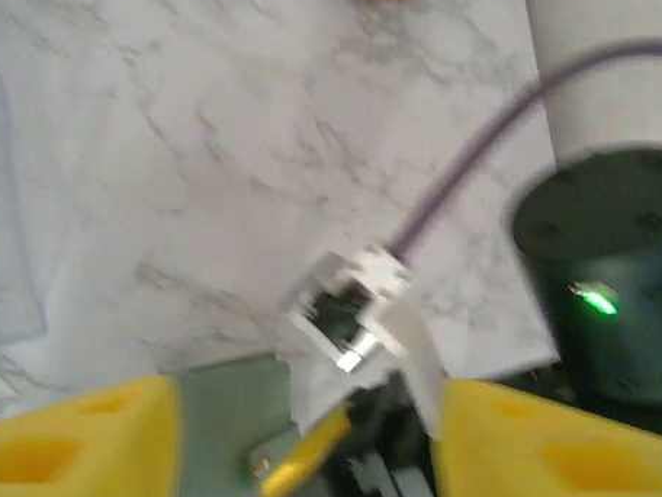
Question: Does the gap between the lens and pixel 134,180 exceed 0.2m? Yes or no?
Answer: yes

Question: pixel 460,390 vs the wallet near 221,451, which is further away
Answer: the wallet near 221,451

Question: Can you measure pixel 539,128 to the wallet near 221,451?
Answer: approximately 0.560m

Question: Which is more close to camera, pixel 2,394 or pixel 604,172?
Answer: pixel 604,172

Question: Estimate how far pixel 134,180 lies from pixel 460,390 in the physical scene.
Answer: approximately 0.250m

Question: Which object, pixel 410,13 or pixel 539,128, has more distance to the camera?
Answer: pixel 539,128

Question: what depth is pixel 67,445 at
Answer: approximately 0.069m

Question: What distance is there between pixel 2,394 and pixel 67,445?
Answer: approximately 0.202m

